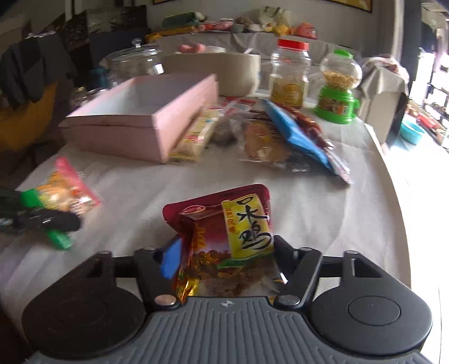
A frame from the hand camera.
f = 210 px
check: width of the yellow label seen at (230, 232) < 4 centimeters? yep
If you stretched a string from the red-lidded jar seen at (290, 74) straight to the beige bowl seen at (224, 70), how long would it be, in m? around 0.138 meters
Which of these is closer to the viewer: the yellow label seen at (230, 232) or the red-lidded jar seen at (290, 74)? the yellow label
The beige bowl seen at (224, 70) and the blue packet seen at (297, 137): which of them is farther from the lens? the beige bowl
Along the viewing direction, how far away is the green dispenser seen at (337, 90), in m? around 0.338 meters
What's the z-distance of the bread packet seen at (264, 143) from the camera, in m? around 0.241 meters
